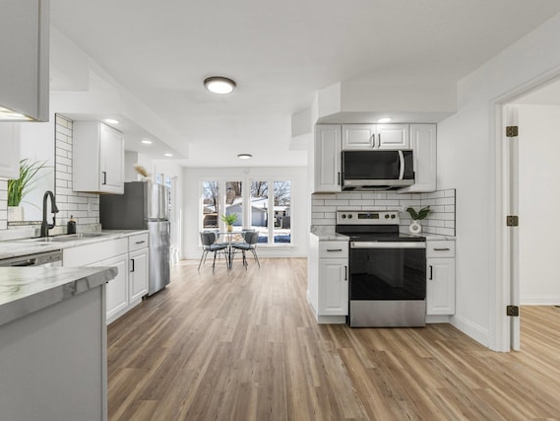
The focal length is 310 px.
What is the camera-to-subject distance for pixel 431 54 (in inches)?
97.0

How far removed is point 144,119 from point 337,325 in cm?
305

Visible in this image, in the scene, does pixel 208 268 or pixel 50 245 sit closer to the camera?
pixel 50 245

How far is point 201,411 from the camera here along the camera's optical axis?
1.71m

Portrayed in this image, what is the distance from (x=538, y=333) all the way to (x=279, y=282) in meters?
3.15

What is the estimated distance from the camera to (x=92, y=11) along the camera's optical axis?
1.85m

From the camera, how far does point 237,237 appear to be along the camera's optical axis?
7.60 meters

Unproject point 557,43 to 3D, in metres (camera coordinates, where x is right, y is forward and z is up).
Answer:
(1.77, 1.99, 1.06)

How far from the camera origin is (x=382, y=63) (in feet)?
8.49

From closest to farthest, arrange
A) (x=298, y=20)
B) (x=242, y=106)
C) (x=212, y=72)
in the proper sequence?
(x=298, y=20), (x=212, y=72), (x=242, y=106)

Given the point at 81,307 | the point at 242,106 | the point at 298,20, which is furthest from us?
the point at 242,106

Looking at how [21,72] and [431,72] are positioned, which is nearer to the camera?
[21,72]

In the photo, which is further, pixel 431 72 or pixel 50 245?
pixel 431 72

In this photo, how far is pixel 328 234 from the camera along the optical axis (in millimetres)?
3387

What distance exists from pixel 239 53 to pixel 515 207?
8.32ft

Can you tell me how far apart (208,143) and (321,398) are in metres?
4.35

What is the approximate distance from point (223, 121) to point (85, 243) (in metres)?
2.28

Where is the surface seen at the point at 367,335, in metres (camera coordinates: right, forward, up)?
(0.80, 2.82, -1.14)

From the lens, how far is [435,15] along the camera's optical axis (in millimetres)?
1958

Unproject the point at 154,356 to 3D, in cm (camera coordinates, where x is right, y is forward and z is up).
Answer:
(-97, 234, -112)

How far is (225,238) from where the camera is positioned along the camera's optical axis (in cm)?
743

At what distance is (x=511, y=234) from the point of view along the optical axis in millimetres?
2535

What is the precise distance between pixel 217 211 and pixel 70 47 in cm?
563
